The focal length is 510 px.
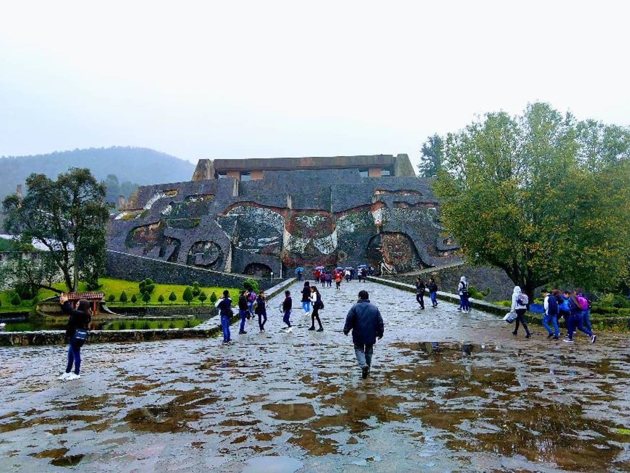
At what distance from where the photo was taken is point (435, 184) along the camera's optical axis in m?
21.3

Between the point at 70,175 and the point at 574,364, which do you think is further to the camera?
the point at 70,175

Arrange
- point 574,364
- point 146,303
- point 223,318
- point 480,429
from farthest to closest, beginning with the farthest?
point 146,303 > point 223,318 > point 574,364 > point 480,429

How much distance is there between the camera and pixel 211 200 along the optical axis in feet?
155

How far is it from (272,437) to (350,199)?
42.5 metres

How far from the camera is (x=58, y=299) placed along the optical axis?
27.6 m

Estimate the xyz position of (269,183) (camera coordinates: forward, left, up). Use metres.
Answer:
(51.47, 4.56, 5.35)

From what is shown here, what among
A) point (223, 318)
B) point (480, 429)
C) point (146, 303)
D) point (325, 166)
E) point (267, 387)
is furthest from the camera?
point (325, 166)

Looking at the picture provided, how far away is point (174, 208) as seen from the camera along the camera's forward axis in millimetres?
47743

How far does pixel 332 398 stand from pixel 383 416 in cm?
98

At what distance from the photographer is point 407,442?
16.1ft

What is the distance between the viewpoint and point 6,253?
34.1 metres

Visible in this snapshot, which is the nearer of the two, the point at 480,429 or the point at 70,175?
the point at 480,429

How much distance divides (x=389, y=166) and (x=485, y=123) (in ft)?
124

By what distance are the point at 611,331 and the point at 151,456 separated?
13043 millimetres

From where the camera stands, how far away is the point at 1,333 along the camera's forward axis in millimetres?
12574

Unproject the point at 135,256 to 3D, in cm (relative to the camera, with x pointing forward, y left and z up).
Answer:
(3934, 1387, -156)

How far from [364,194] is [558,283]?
979 inches

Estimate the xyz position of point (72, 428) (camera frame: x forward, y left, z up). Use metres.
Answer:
(5.55, 2.65, -2.09)

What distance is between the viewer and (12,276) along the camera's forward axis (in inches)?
1314

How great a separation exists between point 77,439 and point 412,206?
139 ft

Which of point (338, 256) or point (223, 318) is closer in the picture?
point (223, 318)

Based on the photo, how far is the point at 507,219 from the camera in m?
18.2
